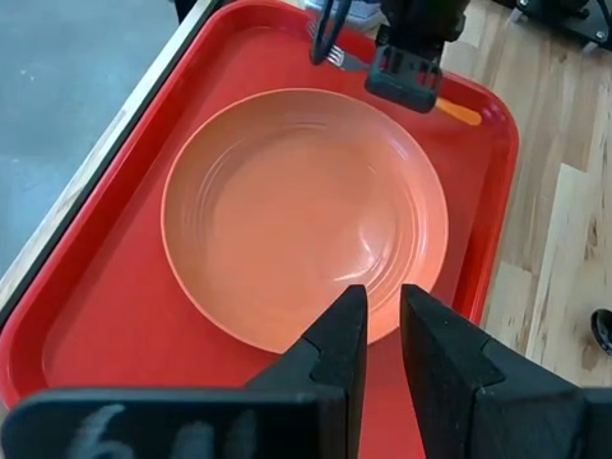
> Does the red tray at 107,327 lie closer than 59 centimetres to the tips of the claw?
Yes.
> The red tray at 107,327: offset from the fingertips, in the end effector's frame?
21.0 centimetres to the left, then 13.1 centimetres down, then 19.3 centimetres forward.
